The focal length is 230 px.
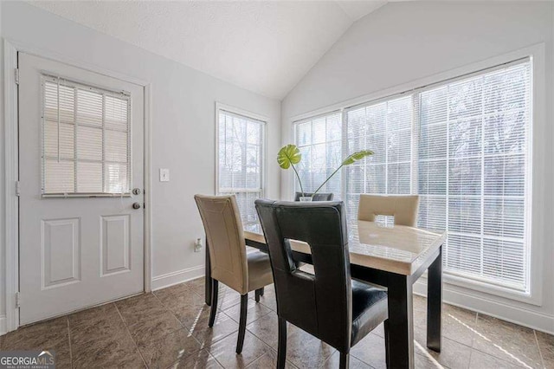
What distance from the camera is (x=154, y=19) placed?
212 cm

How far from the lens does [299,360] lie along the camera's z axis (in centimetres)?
138

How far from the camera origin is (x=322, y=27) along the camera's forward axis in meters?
2.83

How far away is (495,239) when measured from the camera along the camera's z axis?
1951 millimetres

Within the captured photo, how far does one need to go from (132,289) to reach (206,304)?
0.79 meters

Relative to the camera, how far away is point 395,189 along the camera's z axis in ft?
8.36

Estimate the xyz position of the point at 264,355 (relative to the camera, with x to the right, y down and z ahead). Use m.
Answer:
(-0.08, 1.05, 1.42)

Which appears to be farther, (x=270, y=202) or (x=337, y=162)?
(x=337, y=162)

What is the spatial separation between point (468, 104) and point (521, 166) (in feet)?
2.20

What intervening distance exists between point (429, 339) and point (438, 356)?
87mm

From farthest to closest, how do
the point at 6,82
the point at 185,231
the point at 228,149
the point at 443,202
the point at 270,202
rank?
the point at 228,149
the point at 185,231
the point at 443,202
the point at 6,82
the point at 270,202

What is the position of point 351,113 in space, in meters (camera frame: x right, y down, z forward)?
(0.96, -0.90, 2.94)

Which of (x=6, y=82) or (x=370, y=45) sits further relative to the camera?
(x=370, y=45)

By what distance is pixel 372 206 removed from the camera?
2.10 m

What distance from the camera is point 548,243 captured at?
1.69 m

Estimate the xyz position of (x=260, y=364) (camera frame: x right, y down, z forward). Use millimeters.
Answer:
(-93, 1049, 1343)

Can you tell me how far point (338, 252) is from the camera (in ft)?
2.80

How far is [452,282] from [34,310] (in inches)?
137

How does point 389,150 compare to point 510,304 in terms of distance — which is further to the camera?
point 389,150

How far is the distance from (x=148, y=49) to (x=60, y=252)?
2023 mm

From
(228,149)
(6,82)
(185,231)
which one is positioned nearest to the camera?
(6,82)

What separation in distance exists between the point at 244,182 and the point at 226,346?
2116 millimetres

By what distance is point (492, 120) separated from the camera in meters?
1.96
